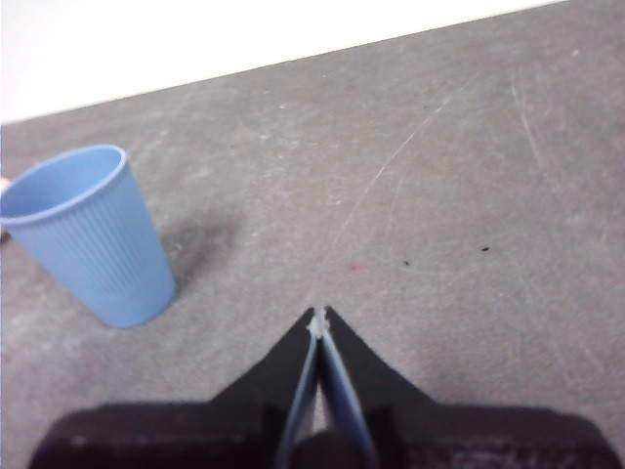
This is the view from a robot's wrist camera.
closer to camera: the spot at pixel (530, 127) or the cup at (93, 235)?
the cup at (93, 235)
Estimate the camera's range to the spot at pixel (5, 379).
~30 cm
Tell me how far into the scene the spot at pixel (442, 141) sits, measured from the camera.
~41 cm
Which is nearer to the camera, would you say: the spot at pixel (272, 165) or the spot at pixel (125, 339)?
the spot at pixel (125, 339)
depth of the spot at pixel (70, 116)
~72 cm
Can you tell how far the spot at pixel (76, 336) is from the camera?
~31 cm
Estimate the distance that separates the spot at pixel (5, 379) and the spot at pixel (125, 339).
~8 cm
